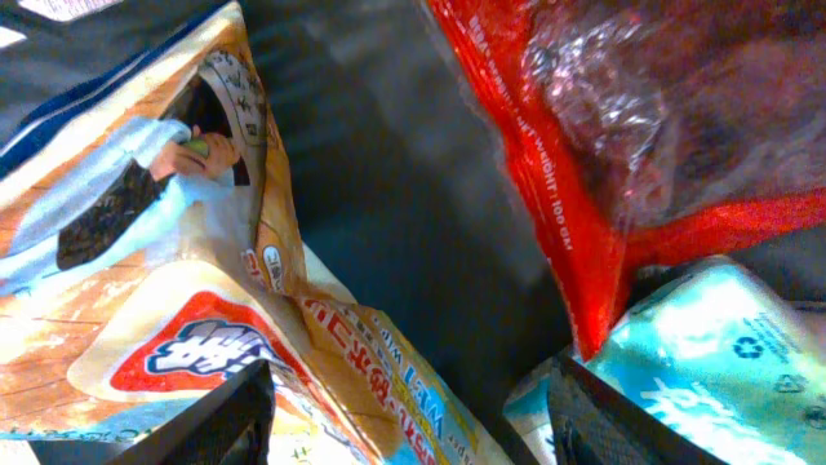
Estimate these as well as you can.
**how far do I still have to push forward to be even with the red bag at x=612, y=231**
0.6 inches.

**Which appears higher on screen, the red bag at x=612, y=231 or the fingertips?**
In the image, the red bag at x=612, y=231 appears higher than the fingertips.

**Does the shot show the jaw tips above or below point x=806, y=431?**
In the shot, the jaw tips are above point x=806, y=431.

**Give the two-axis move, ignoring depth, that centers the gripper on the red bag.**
I'd say 1.8 inches right and 1.2 inches up.

